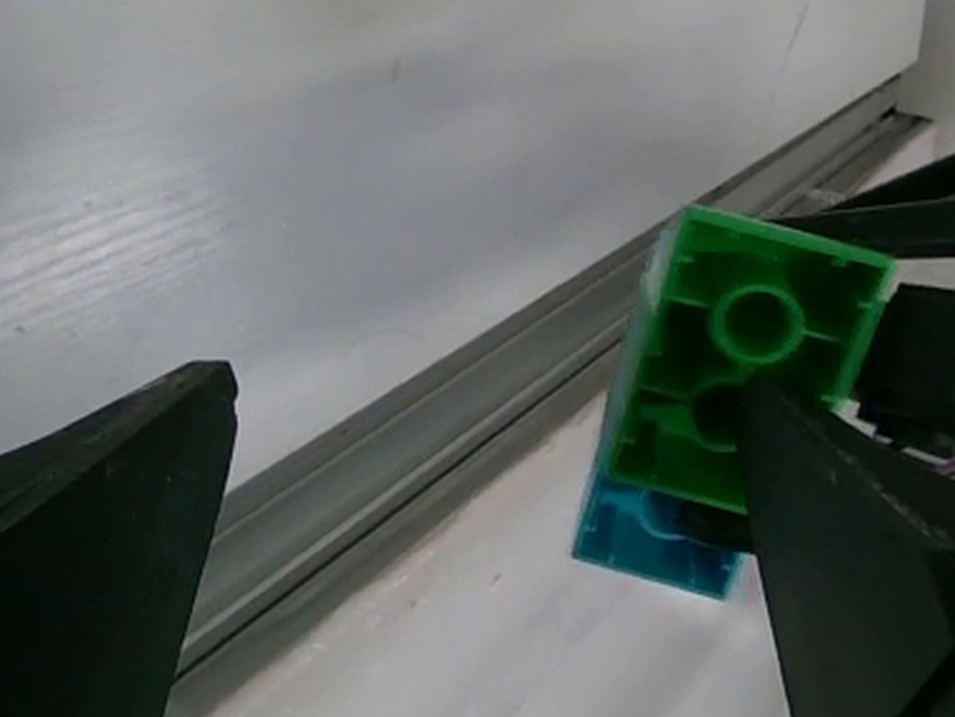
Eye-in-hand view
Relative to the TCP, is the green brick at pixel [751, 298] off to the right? yes
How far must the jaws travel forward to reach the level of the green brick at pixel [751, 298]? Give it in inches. approximately 0.5 in
